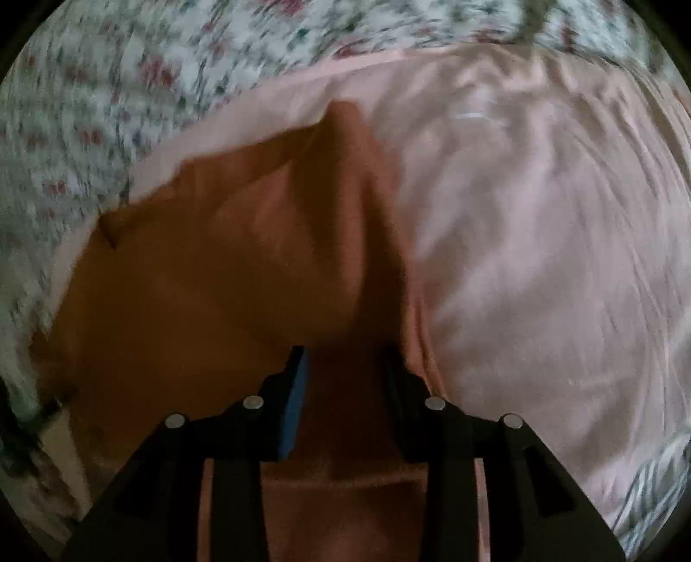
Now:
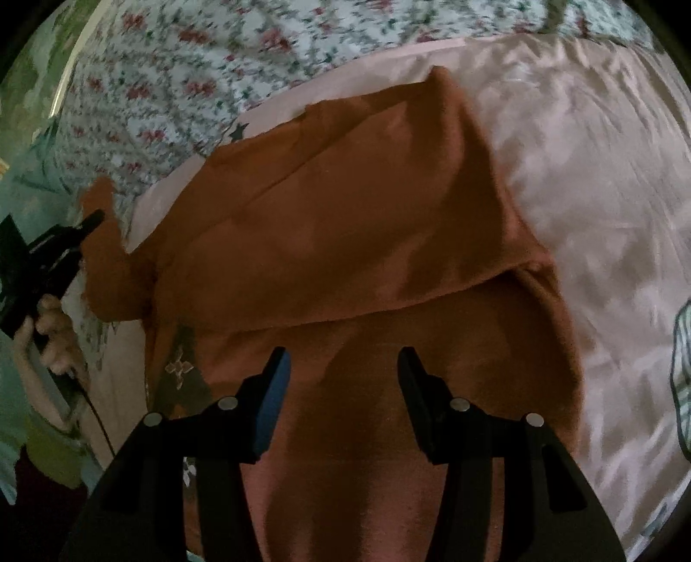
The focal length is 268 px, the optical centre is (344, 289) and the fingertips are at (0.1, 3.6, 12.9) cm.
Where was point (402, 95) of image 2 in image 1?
[289, 150]
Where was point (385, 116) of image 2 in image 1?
[262, 187]
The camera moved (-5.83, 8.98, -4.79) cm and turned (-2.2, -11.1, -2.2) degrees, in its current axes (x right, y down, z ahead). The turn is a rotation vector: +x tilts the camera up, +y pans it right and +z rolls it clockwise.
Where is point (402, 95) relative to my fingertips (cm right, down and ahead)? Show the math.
Match in image 1: (289, 150)
Lens distortion: too large to triangulate
Estimated depth: about 20.2 cm
Right of the camera: about 5.6 cm
Down from the camera: about -18.5 cm
Offset = (right, down, depth) - fingertips = (5.6, -18.5, 20.2) - (0.1, 3.6, 12.9) = (5.5, -22.1, 7.3) cm
If I closed now, would that point be between the fingertips? no
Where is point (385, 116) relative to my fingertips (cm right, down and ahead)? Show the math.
Match in image 1: (262, 187)
Lens distortion: too large to triangulate
Estimated depth: about 20.2 cm
Right of the camera: about 3.7 cm
Down from the camera: about -15.6 cm
Offset = (right, down, depth) - fingertips = (3.7, -15.6, 20.2) - (0.1, 3.6, 12.9) = (3.6, -19.2, 7.3) cm
If I closed now, would that point be between the fingertips? no
